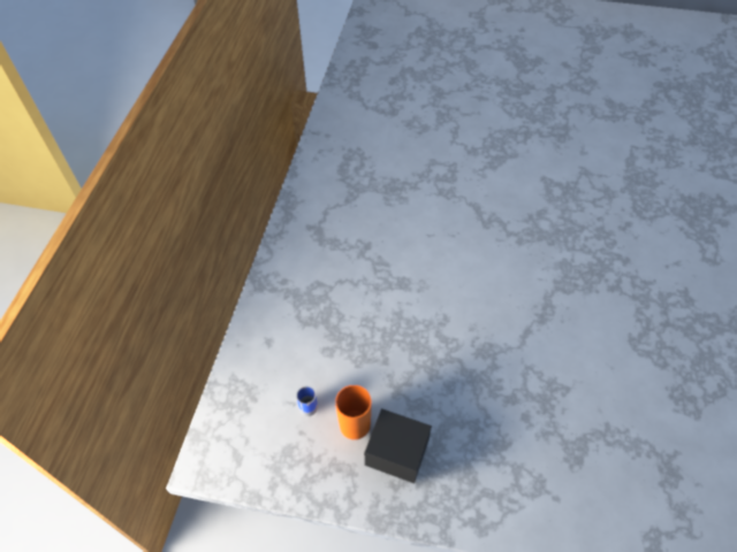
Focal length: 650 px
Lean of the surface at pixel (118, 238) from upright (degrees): 0
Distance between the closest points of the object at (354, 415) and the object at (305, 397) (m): 0.044
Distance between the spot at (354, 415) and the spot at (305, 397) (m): 0.093
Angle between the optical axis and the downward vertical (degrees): 35
